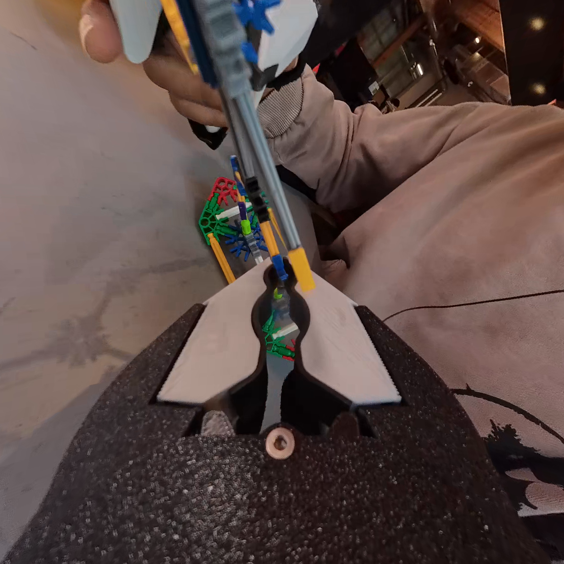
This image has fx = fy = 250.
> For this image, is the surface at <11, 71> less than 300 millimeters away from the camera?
yes
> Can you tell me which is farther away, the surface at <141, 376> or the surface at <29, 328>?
the surface at <29, 328>
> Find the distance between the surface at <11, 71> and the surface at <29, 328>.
161 millimeters
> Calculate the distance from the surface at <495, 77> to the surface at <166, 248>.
6520 millimeters
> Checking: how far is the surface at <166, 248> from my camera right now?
178 millimeters
